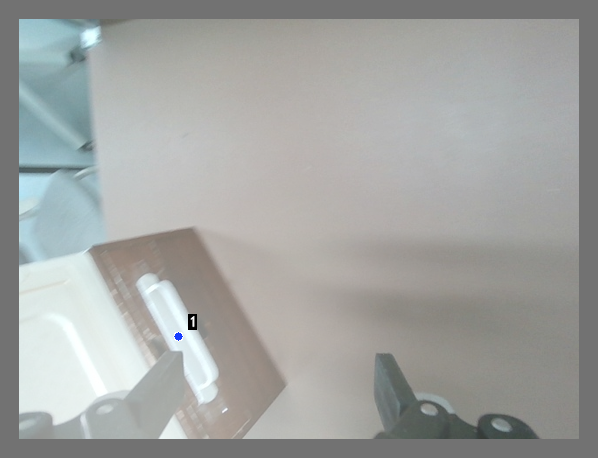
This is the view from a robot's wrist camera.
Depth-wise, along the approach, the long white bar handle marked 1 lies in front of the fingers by 30 centimeters.
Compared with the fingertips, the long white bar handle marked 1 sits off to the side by 16 centimeters to the left.
